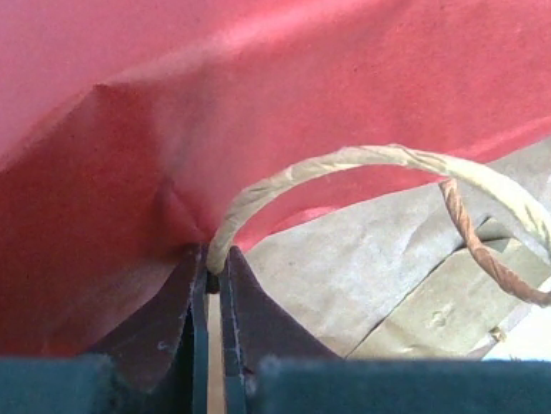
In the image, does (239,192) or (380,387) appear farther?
(239,192)

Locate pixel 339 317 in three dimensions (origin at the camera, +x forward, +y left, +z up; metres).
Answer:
(0.301, -0.033, -0.058)

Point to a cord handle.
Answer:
(394, 157)

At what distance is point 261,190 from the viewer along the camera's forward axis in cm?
13.4

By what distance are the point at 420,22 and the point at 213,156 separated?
52 millimetres

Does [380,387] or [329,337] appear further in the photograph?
[329,337]

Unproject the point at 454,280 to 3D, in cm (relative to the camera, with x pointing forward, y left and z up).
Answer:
(30.9, -9.6, -3.9)

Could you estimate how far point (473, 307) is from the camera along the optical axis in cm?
31.3

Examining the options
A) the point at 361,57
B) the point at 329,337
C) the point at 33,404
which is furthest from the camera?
the point at 329,337

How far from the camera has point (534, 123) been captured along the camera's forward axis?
0.15 meters

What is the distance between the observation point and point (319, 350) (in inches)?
3.22

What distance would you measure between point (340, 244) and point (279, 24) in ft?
0.65

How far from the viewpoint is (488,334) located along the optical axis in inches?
12.31

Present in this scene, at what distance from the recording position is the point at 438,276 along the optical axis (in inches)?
12.09

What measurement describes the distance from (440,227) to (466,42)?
0.19 meters

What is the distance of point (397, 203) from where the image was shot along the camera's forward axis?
295 millimetres

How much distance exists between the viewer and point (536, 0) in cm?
12.0

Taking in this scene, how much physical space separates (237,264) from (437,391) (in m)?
0.10
